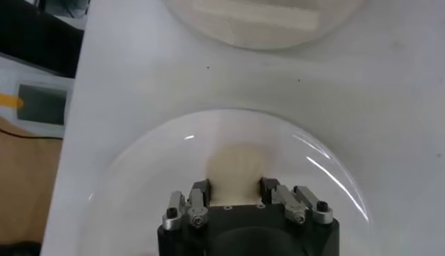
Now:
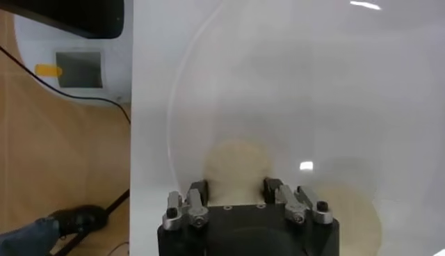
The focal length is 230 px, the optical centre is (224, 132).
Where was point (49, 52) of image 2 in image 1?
[12, 83]
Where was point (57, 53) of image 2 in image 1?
[21, 85]
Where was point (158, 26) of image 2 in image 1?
[88, 134]
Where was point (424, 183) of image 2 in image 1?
out of view
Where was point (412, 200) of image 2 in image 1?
out of view
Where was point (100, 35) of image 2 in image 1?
[69, 75]
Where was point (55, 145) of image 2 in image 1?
[3, 171]
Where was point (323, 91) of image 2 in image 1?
hidden
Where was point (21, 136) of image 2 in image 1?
out of view
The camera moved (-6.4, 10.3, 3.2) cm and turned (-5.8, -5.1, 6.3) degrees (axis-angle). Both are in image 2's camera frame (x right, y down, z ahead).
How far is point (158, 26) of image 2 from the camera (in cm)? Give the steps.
Same point in image 1: (88, 134)
Lens distortion: small
Without the rotation = (88, 134) rotated by (5.8, 5.1, -6.3) degrees = (114, 124)
Parallax in y = 124 − 26 = 98 px
Pixels from centre = 124 − 132 = -8 px
Depth = (focal length × move down − pixels from centre × move ahead) / parallax = (230 × 10.3 − (-8) × 3.2) / 98 = (2369 − (-25.6)) / 98 = 2394.6 / 98 = 24.4 cm
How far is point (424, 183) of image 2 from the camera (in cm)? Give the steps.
Same point in image 1: out of view, so can't triangulate
Estimated depth ≈ 22.9 cm
